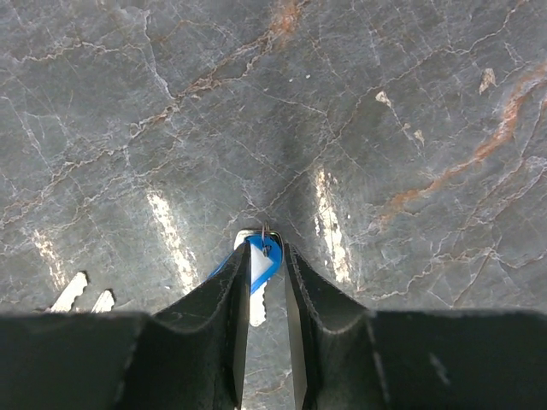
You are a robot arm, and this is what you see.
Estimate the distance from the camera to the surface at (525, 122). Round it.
0.15 metres
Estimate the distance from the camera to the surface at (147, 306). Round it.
0.17 metres
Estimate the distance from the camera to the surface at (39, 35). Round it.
0.15 metres
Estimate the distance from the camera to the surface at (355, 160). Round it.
0.16 metres
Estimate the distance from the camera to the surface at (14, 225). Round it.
0.17 metres
